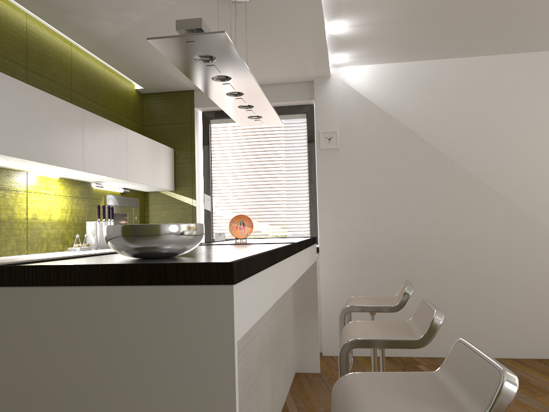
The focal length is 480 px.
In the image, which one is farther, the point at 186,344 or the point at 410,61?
the point at 410,61

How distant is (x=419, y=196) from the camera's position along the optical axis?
174 inches

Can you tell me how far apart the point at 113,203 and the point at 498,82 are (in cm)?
367

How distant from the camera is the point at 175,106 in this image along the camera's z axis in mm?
4949

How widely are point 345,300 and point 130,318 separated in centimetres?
352

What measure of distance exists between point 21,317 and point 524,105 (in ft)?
14.5

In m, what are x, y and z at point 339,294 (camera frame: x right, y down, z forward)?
(0.62, 0.84, 4.50)

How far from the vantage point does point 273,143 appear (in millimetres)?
4977

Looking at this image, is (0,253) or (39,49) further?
(39,49)

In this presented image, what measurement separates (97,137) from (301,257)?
175 centimetres

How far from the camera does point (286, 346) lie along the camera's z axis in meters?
3.50

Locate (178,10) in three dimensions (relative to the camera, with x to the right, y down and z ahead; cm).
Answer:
(-64, -129, 314)

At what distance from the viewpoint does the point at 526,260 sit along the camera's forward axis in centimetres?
426

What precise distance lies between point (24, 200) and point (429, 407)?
2.84 m

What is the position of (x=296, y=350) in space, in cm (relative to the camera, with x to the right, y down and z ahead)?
(19, 122, 400)

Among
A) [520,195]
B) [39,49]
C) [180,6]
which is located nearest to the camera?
[180,6]

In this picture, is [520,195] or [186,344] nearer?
[186,344]

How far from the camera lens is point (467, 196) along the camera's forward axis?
14.3 feet

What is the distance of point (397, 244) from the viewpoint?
14.6 feet

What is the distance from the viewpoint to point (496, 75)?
14.3 ft

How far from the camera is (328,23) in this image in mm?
3599

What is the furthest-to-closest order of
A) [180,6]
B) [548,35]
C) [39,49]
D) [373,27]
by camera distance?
[548,35]
[373,27]
[39,49]
[180,6]

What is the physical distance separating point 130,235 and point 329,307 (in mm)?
3394
